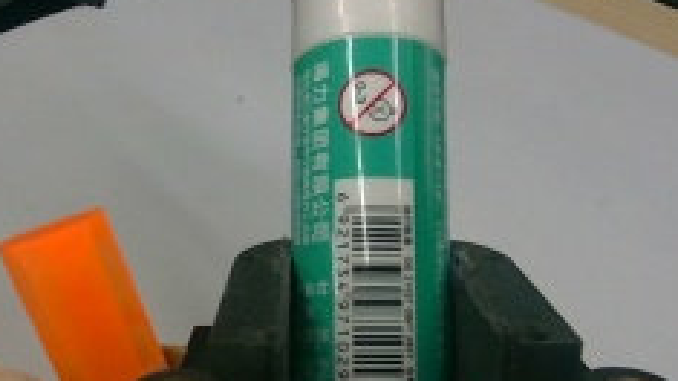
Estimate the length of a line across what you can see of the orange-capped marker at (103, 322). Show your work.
Actual size ≈ 2.2 cm
Edge pixels: (48, 348), (143, 305)
Apparent size = √((143 - 48)² + (348 - 305)²) = 104 px
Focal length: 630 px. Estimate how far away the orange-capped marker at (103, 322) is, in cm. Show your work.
Distance = focal length × actual size / apparent size = 630 × 2.2 / 104 = 13.3 cm
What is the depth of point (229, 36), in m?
0.425
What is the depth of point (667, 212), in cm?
29.1
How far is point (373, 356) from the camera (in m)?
0.084
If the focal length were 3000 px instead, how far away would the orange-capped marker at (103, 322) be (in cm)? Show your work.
Distance = focal length × actual size / apparent size = 3000 × 2.2 / 104 = 63.5 cm
